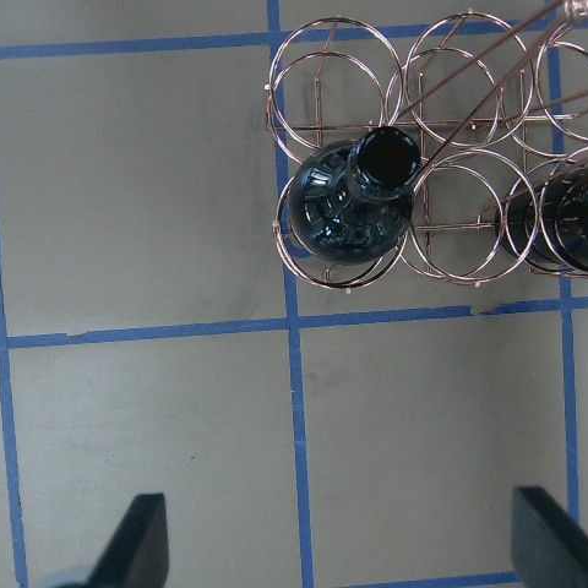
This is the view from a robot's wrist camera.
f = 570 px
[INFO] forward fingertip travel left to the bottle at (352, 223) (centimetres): 15.4
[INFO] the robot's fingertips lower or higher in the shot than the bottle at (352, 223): lower
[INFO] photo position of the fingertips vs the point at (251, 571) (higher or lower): higher
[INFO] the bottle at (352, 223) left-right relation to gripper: right
